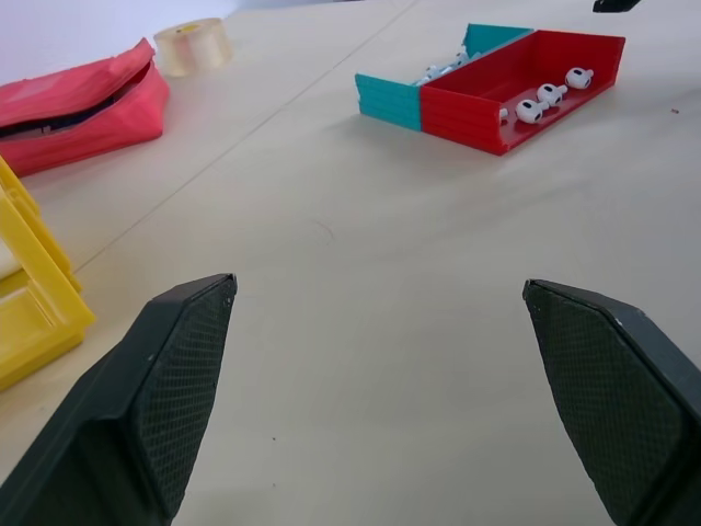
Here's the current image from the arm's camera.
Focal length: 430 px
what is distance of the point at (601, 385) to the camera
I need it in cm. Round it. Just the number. 7
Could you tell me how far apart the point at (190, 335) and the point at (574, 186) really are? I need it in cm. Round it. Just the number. 25
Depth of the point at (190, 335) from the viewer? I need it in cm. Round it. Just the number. 7
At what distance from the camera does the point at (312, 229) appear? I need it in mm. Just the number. 281
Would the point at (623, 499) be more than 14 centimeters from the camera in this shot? no
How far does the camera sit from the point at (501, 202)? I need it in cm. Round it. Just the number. 26
